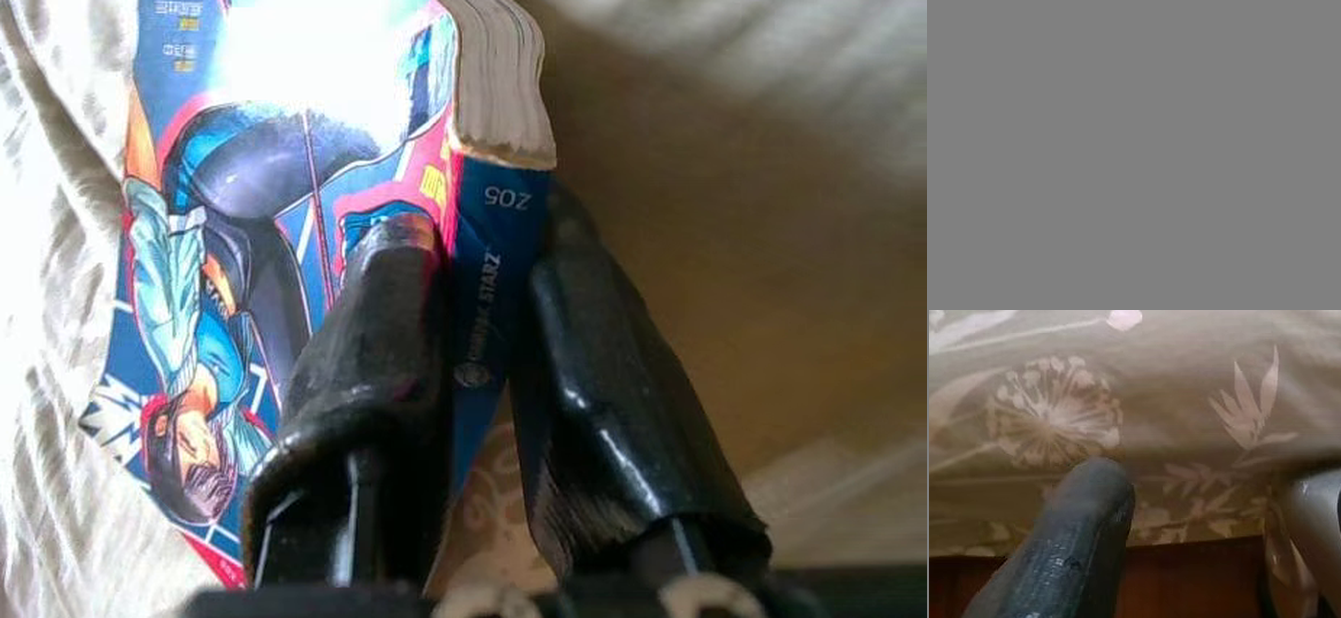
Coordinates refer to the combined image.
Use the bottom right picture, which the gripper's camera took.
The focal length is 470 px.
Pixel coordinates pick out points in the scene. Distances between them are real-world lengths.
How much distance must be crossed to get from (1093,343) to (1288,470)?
156 millimetres

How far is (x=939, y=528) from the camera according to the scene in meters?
0.405

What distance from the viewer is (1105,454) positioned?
12.26 inches

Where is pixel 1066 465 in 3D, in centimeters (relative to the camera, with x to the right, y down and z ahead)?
(-4.6, 0.1, 32.3)

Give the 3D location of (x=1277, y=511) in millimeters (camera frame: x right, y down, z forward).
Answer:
(109, 37, 351)

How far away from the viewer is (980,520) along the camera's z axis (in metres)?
0.386

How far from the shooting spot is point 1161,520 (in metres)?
0.413

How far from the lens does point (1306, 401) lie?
0.280 metres

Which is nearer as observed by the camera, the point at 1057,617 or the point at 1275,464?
the point at 1057,617

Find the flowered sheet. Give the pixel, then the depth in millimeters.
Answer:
[1211,328], 288 millimeters

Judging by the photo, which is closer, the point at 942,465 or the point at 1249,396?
the point at 1249,396

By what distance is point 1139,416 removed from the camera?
30.1 cm

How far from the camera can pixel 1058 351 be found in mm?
307

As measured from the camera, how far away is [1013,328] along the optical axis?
315 mm

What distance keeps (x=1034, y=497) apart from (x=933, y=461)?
76 mm

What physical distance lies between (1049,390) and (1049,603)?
26.1 cm

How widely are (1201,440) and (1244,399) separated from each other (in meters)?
0.039

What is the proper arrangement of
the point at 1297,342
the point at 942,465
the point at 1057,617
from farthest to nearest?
the point at 942,465 > the point at 1297,342 > the point at 1057,617
